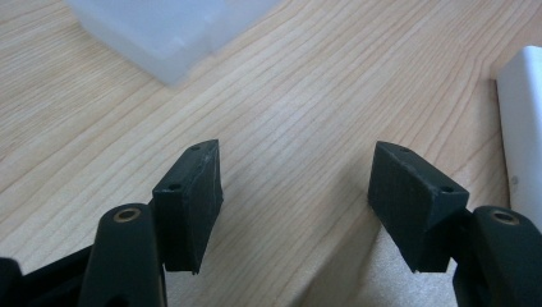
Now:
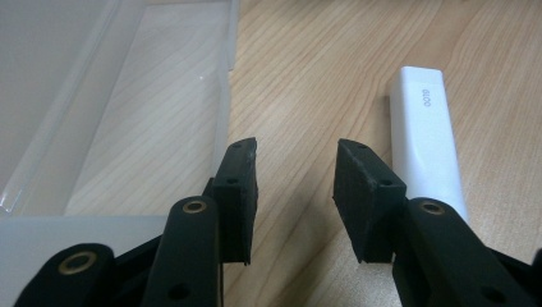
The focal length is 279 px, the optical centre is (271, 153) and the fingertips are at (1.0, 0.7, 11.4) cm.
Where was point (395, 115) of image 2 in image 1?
[506, 100]
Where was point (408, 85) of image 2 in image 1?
[535, 65]
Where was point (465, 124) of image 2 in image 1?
out of view
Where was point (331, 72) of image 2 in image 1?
[429, 47]
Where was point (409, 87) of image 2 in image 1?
[537, 67]
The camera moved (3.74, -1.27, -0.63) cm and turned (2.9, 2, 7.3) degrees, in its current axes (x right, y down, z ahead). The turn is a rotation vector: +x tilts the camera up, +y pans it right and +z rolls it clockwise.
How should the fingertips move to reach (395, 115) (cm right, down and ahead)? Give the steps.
Match in image 1: (506, 100)
Lens distortion: small
Without the rotation = (506, 100) rotated by (-2.9, -2, -7.3) degrees = (480, 88)
Shift in x = 480 − 395 = 85 px
Pixels from centre = 480 − 271 = 209 px
Depth = (focal length × move right − pixels from centre × move ahead) / shift = (279 × 3.74 − 209 × (-0.63)) / 85 = (1043.46 − (-131.67)) / 85 = 1175.13 / 85 = 13.8 cm
Right of the camera = (x − centre x) × depth / focal length = (395 − 271) × 13.8 / 279 = 6.1 cm
Down from the camera = (y − centre y) × depth / focal length = (115 − 153) × 13.8 / 279 = -1.9 cm
From the fingertips = (right, down, depth) − fingertips = (6.1, -1.9, 13.8) − (1.0, 0.7, 11.4) = (5.1, -2.6, 2.4) cm
Would closing now pinch that exact spot? no
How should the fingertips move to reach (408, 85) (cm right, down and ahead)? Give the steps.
Match in image 1: (535, 65)
Lens distortion: small
Without the rotation = (535, 65) rotated by (-2.9, -2, -7.3) degrees = (501, 52)
Shift in x = 501 − 408 = 93 px
Pixels from centre = 501 − 271 = 230 px
Depth = (focal length × move right − pixels from centre × move ahead) / shift = (279 × 3.74 − 230 × (-0.63)) / 93 = (1043.46 − (-144.9)) / 93 = 1188.36 / 93 = 12.8 cm
Right of the camera = (x − centre x) × depth / focal length = (408 − 271) × 12.8 / 279 = 6.3 cm
Down from the camera = (y − centre y) × depth / focal length = (85 − 153) × 12.8 / 279 = -3.1 cm
From the fingertips = (right, down, depth) − fingertips = (6.3, -3.1, 12.8) − (1.0, 0.7, 11.4) = (5.3, -3.8, 1.4) cm
Would closing now pinch that exact spot? no
